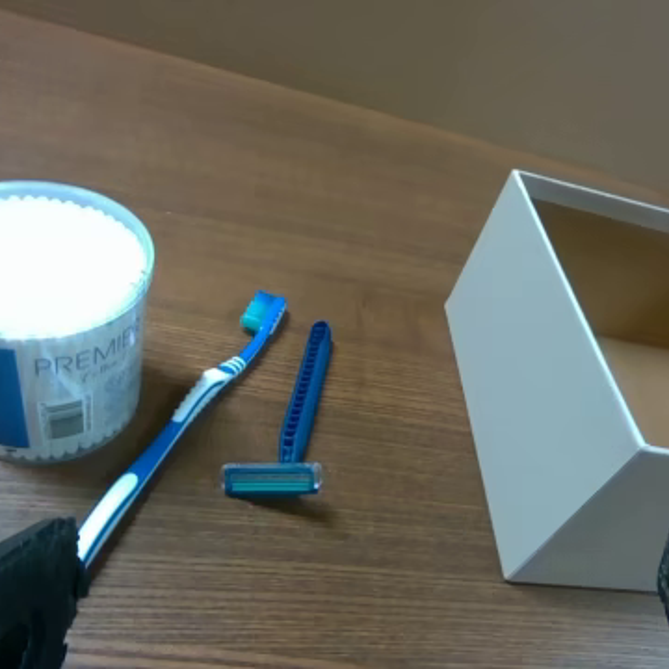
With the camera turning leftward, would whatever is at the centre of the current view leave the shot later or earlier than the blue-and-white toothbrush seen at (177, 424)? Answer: earlier
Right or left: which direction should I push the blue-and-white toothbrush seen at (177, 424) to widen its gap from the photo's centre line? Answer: left
